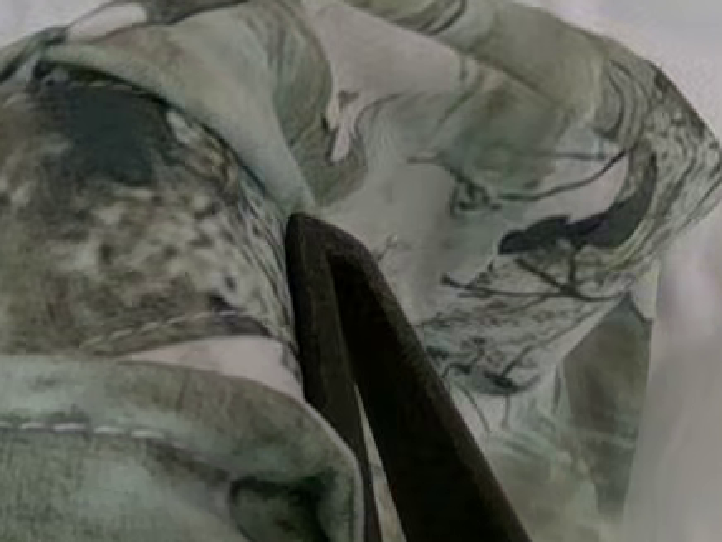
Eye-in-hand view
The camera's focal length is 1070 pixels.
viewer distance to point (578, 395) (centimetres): 28.4
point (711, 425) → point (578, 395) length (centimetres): 3.3
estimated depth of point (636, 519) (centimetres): 28.7
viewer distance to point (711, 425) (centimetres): 28.5
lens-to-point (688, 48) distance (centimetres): 30.5
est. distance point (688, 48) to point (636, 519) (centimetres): 12.6
